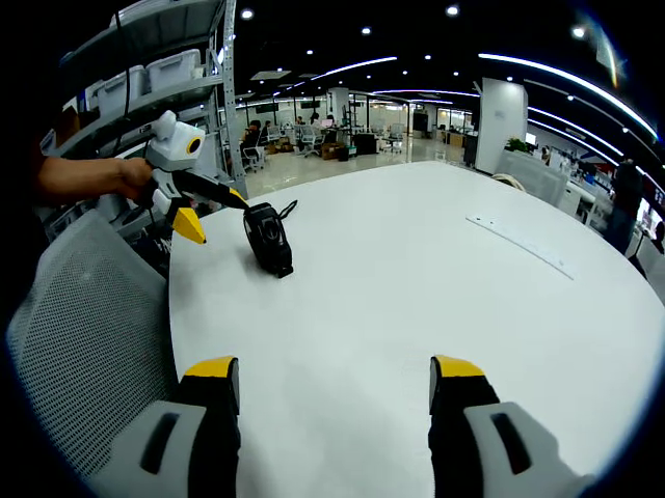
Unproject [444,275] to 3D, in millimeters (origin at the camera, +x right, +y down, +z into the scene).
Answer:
(153, 27, 285)

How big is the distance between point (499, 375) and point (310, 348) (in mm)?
201

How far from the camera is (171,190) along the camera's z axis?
20.2cm

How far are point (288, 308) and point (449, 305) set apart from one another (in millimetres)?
195

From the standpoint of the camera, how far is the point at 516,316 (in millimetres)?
206

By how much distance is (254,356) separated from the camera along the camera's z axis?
0.642ft

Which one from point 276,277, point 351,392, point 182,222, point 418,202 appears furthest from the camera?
point 418,202

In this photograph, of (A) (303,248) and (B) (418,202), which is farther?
(B) (418,202)

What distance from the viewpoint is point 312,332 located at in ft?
0.728

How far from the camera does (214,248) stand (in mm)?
369

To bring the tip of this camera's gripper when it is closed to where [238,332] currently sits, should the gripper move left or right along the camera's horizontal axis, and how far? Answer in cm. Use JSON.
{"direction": "left", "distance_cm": 11.4}

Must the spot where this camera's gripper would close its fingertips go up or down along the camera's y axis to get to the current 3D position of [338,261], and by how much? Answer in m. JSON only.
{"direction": "up", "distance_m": 0.054}

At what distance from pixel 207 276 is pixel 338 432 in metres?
0.286

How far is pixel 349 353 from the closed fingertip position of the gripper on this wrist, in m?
0.081

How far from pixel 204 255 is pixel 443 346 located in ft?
1.306

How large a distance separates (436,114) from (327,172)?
4475mm

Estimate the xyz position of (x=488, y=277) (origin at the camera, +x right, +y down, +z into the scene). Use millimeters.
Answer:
(229, 31, 272)

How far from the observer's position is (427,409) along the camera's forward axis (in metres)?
0.143

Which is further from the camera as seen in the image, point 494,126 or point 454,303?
point 494,126

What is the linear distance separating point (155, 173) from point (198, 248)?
20.7cm

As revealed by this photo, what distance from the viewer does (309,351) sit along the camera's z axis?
20.3 centimetres

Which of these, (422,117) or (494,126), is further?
(422,117)

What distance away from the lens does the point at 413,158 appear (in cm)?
441.6

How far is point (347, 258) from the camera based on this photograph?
326 mm

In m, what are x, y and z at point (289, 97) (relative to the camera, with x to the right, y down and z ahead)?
(-1.412, -4.833, 5.244)

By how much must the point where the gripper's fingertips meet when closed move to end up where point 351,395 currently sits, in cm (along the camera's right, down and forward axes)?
(0.9, 5.8, 3.7)

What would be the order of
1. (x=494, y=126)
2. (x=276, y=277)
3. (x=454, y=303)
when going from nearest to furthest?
(x=454, y=303) < (x=276, y=277) < (x=494, y=126)
